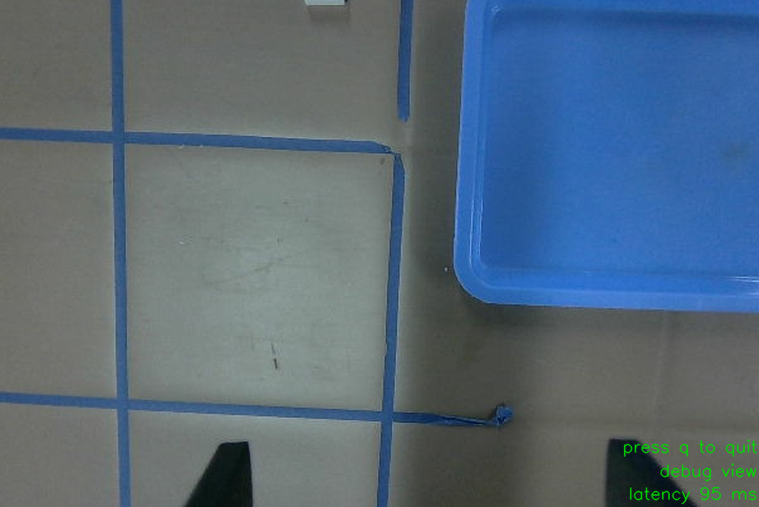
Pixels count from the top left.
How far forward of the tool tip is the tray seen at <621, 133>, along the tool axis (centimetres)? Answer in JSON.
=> {"estimate_cm": 34.7}
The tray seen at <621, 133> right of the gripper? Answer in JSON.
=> {"estimate": true}
